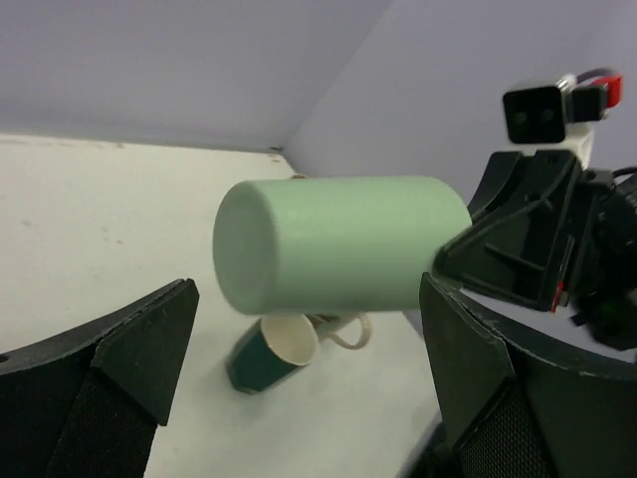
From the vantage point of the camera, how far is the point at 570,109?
0.25 meters

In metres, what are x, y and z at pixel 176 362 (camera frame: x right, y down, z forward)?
(-0.051, 0.042, 0.134)

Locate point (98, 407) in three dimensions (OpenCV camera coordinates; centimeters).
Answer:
(-5.3, 3.8, 8.9)

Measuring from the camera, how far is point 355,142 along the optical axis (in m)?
0.97

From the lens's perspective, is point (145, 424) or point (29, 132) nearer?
point (145, 424)

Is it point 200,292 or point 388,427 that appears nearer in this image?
point 200,292

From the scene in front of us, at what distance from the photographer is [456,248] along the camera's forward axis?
0.20 meters

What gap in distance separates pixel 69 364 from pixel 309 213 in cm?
12.9

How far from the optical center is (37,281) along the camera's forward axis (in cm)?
43.6

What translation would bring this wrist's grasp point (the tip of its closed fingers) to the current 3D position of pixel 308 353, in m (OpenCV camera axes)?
(-0.012, 0.112, 0.328)

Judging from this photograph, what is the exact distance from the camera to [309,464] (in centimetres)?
50.3

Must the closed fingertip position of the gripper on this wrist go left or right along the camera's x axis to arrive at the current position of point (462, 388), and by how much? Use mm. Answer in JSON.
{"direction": "right", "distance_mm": 44}

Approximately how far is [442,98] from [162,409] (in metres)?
0.86

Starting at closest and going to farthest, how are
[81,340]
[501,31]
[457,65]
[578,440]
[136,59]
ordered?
[578,440], [81,340], [136,59], [501,31], [457,65]

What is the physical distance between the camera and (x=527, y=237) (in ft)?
0.77

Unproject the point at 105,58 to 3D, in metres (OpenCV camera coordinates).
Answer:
(-0.331, -0.277, 0.578)

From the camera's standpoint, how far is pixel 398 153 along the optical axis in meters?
0.91

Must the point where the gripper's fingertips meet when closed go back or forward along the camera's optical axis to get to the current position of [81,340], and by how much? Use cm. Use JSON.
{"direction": "back", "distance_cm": 5.6}

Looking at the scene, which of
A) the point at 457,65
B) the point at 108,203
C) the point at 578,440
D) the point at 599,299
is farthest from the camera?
the point at 457,65

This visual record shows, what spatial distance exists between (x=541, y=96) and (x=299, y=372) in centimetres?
48.4

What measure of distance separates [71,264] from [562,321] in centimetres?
84.9

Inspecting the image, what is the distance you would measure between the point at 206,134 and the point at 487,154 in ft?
1.98

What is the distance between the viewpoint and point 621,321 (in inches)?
11.93

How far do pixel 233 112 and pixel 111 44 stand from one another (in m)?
0.30

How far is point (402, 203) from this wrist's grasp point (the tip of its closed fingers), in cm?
9.3

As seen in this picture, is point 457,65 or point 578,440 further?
point 457,65

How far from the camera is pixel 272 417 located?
1.683 feet
